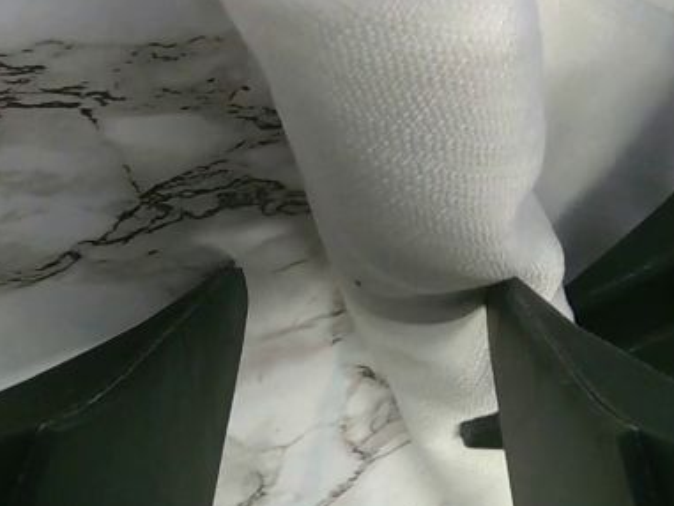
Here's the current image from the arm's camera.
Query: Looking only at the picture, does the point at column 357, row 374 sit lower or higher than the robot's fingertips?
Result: In the picture, the point at column 357, row 374 appears lower than the robot's fingertips.
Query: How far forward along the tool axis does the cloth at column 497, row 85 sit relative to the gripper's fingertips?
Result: That'd be 0.5 centimeters.
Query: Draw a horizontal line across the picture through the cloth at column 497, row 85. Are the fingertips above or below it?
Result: The fingertips appear below the cloth at column 497, row 85 in the picture.
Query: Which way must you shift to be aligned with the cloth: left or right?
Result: Right.
